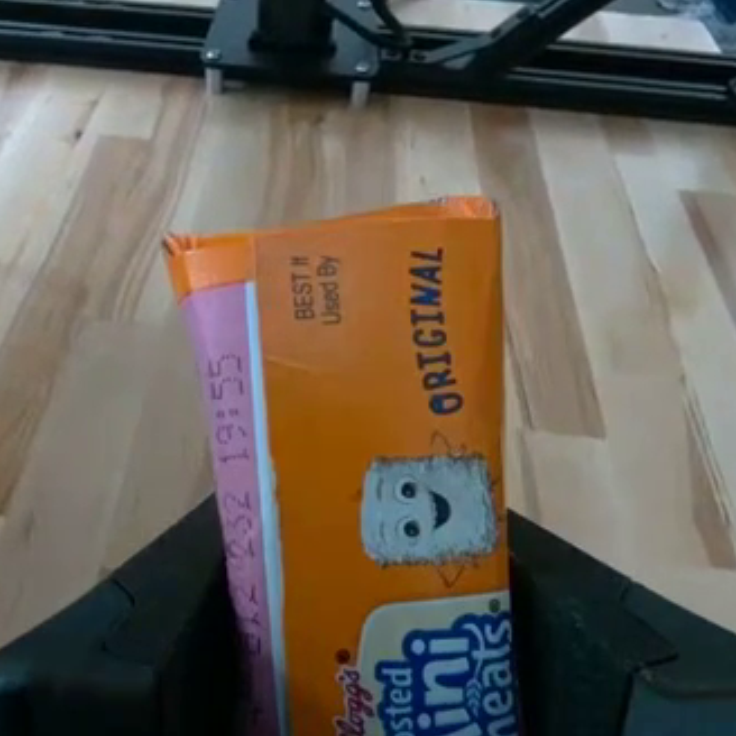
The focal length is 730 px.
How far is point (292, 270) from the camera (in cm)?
7.6
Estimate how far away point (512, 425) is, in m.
0.350
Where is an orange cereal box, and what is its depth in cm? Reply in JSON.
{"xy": [342, 308], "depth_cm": 7.5}
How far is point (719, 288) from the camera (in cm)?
42.2
